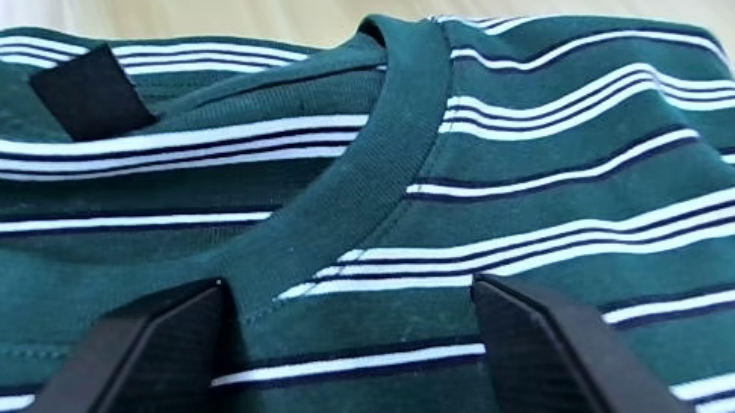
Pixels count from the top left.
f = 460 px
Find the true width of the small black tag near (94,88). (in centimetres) 1.9 centimetres
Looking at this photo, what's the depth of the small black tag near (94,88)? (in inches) 4.3 inches
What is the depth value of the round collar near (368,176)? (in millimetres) 115 millimetres
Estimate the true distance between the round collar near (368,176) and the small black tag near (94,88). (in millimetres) 68 millimetres
